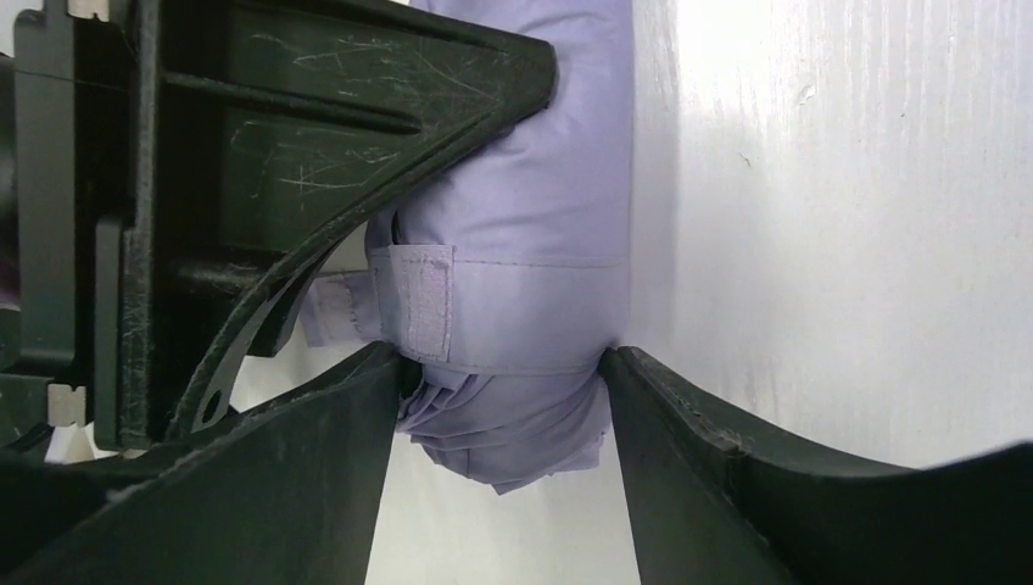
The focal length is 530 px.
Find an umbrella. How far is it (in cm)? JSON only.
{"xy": [536, 244], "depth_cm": 12.8}
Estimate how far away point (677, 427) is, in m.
0.09
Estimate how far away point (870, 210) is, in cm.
15.0
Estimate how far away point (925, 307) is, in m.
0.15
